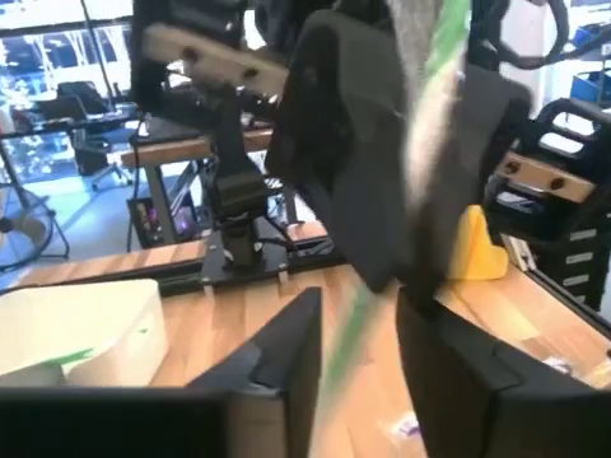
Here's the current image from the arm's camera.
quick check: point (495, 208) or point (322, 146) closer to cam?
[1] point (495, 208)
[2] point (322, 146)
[2]
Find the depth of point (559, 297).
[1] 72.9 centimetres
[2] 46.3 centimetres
[2]
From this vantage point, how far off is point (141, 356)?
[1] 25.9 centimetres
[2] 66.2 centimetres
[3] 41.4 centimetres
[3]
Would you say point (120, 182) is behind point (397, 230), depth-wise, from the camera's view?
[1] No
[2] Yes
[2]
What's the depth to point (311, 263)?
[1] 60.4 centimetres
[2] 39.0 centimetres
[1]
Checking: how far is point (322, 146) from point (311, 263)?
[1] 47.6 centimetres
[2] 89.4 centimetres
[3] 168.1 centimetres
[1]
